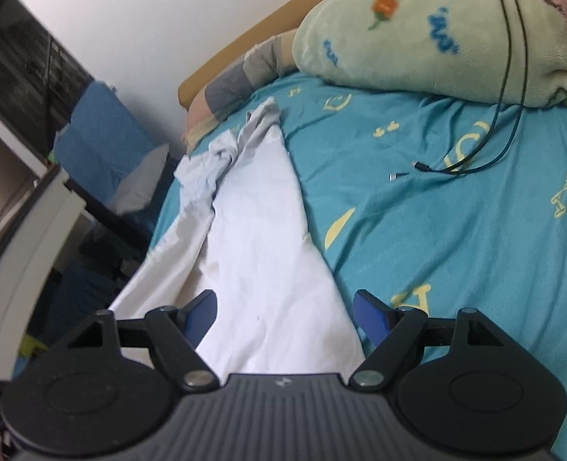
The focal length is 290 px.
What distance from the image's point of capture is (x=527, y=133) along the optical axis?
0.755 ft

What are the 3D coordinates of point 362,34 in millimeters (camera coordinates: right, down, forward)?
(122, -302, 360)

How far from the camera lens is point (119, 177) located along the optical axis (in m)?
1.41

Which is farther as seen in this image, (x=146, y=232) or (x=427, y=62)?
(x=146, y=232)

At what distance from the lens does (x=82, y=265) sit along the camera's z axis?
1.18 meters

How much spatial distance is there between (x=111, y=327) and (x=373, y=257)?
0.25 meters

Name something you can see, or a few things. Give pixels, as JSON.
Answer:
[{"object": "black cable", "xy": [504, 151]}]

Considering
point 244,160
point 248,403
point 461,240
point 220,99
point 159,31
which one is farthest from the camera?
point 159,31

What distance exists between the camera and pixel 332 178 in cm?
40.6

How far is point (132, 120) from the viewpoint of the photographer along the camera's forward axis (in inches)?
46.72

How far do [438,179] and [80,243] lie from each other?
61.08 inches

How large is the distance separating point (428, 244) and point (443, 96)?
25.0 cm

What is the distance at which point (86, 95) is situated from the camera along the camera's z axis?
1.08 m

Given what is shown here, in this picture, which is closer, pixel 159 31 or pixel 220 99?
pixel 220 99

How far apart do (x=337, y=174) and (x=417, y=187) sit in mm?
135

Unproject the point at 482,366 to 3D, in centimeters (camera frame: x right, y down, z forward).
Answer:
(4.8, 3.3, 5.3)

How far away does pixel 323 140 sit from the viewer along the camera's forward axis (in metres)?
0.49

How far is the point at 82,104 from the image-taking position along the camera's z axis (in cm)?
111.9
